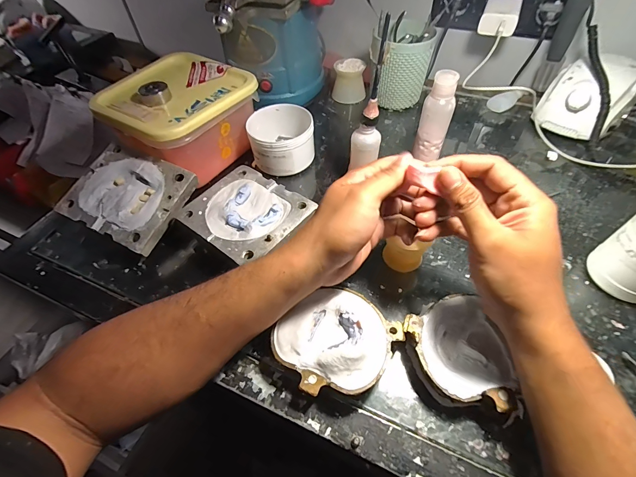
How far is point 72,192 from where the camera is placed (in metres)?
0.382

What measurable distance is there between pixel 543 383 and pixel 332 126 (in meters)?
0.469

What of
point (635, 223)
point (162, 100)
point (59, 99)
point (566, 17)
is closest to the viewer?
point (635, 223)

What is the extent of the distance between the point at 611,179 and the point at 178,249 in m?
0.590

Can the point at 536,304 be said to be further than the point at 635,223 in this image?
No

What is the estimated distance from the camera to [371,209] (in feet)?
0.804

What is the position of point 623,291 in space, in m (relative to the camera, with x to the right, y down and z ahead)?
(0.308, 0.054, 0.321)

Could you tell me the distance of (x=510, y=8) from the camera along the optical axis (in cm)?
49.4

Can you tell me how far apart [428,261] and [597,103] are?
1.163ft

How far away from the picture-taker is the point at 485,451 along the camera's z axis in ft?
0.839

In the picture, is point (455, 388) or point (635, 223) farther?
point (635, 223)

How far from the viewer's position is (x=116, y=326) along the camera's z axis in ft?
0.853

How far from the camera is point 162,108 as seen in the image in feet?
1.351

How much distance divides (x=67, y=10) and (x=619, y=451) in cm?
142.8

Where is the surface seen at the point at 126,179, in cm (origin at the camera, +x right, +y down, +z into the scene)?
(-23.4, -7.1, 38.6)

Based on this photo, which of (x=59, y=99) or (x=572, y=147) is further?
(x=59, y=99)

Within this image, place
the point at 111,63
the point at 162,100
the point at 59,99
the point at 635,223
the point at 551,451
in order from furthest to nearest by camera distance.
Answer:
the point at 111,63 → the point at 59,99 → the point at 162,100 → the point at 635,223 → the point at 551,451

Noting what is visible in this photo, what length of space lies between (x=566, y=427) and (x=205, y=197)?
383 mm

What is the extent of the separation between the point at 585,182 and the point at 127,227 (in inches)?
23.35

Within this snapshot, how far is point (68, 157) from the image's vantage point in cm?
65.8

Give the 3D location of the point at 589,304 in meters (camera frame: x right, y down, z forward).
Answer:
(0.281, 0.068, 0.330)

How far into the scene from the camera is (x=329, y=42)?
2.302 ft

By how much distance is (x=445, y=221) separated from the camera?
274 millimetres
